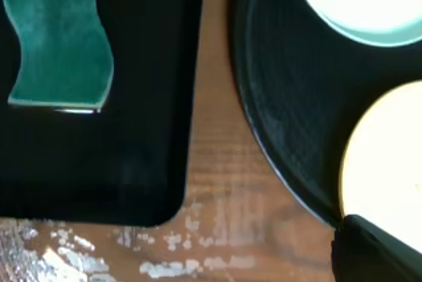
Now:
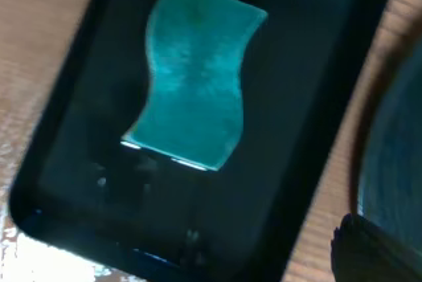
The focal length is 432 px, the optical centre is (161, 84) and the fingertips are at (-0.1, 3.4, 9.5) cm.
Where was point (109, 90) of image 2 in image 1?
out of view
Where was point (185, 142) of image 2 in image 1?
[64, 88]
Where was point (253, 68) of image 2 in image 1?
[108, 3]
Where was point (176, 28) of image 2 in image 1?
out of view
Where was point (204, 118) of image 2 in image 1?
[75, 62]
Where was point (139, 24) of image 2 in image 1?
out of view
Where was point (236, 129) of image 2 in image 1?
[108, 63]
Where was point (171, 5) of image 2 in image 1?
out of view
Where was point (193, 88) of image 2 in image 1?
[57, 38]
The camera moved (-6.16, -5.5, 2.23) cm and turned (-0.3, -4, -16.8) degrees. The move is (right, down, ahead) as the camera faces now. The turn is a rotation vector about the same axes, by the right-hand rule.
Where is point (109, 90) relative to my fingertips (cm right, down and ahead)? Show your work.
Match in image 1: out of view, so can't triangulate
Depth ≈ 31.1 cm
Right of the camera = (x − centre x) × depth / focal length = (109 − 161) × 31.1 / 432 = -3.7 cm
Down from the camera = (y − centre y) × depth / focal length = (90 − 84) × 31.1 / 432 = 0.4 cm
Offset = (right, down, depth) − fingertips = (-3.7, 0.4, 31.1) − (-0.1, 3.4, 9.5) = (-3.6, -3.0, 21.6) cm
Between the fingers? no
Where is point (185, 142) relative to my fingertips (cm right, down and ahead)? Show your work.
Match in image 1: (64, 88)
Lens distortion: small
Corrected for the turn = (64, 88) rotated by (0.3, 4, 16.8) degrees = (98, 62)
Parallax in x = 98 − 185 = -87 px
Pixels from centre = 98 − 161 = -63 px
Depth = (focal length × move right − pixels from centre × move ahead) / parallax = (432 × (-6.16) − (-63) × 2.23) / (-87) = (-2661.12 − (-140.49)) / (-87) = -2520.63 / (-87) = 29.0 cm
Right of the camera = (x − centre x) × depth / focal length = (185 − 161) × 29.0 / 432 = 1.6 cm
Down from the camera = (y − centre y) × depth / focal length = (142 − 84) × 29.0 / 432 = 3.9 cm
Offset = (right, down, depth) − fingertips = (1.6, 3.9, 29.0) − (-0.1, 3.4, 9.5) = (1.7, 0.5, 19.5) cm
Between the fingers? no
